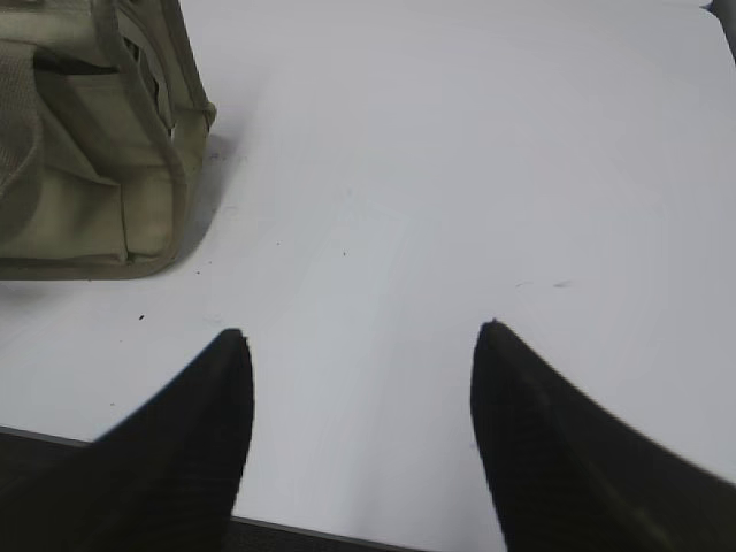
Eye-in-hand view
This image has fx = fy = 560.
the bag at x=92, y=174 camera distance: 33.6 centimeters
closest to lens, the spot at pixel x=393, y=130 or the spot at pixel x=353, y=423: The spot at pixel x=353, y=423
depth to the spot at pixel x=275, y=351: 36.9 centimeters
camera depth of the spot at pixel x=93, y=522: 6.0 centimeters
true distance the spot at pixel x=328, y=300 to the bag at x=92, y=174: 16.6 centimeters
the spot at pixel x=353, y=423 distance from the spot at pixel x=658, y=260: 25.7 centimeters
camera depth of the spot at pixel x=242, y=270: 40.2 centimeters
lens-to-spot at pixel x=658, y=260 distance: 42.2 centimeters
